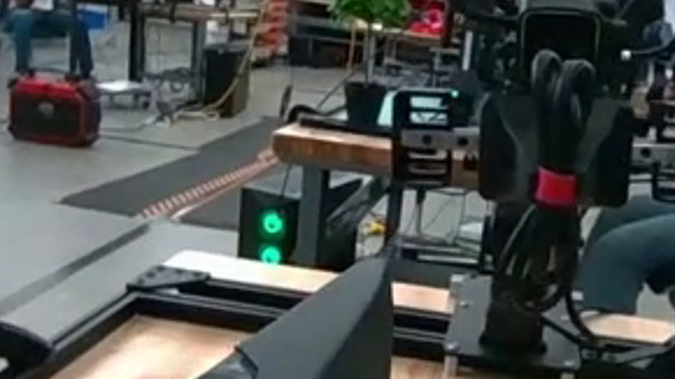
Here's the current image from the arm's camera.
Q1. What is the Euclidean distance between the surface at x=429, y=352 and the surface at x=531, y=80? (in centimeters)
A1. Estimated: 35.9 cm.

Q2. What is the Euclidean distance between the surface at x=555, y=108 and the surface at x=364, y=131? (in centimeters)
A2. Estimated: 146.2 cm.

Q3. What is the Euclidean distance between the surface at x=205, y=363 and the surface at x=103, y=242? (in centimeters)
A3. Estimated: 277.5 cm.

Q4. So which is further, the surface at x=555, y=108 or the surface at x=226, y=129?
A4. The farther one is the surface at x=226, y=129.

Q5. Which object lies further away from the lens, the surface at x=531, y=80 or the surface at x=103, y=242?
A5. The surface at x=103, y=242 is farther.

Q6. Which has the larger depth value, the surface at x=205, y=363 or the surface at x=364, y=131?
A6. The surface at x=364, y=131 lies farther out.

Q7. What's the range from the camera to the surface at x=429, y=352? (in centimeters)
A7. 71.3 cm or so.

